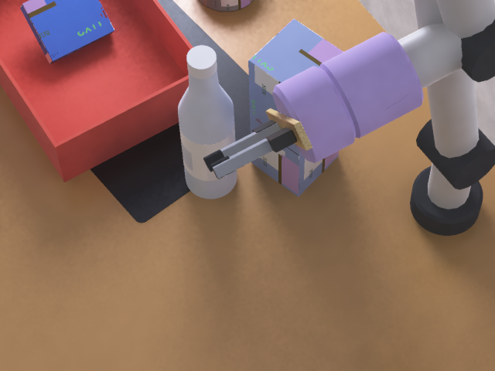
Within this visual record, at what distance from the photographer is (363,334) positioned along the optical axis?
4.601ft

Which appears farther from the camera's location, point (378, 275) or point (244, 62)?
point (244, 62)

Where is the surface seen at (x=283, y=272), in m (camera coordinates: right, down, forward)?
(0.040, 0.096, 1.443)

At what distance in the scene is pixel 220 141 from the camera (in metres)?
1.40

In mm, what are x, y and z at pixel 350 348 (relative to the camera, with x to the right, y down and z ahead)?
(111, 175, 1394)

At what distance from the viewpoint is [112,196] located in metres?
1.50

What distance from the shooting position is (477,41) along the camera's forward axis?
1.08m

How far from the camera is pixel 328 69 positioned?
1086mm

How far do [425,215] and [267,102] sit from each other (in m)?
0.22

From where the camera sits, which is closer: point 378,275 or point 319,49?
point 319,49

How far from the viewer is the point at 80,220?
4.862 ft

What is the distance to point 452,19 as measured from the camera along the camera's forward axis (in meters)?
1.07

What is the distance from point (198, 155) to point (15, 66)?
0.31 meters

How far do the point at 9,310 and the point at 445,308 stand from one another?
476 millimetres

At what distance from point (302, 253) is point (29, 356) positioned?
319mm

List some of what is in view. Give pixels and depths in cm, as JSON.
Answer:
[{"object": "box", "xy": [66, 25], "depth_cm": 157.3}]

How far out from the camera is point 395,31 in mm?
2383

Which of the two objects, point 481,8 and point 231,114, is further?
point 231,114
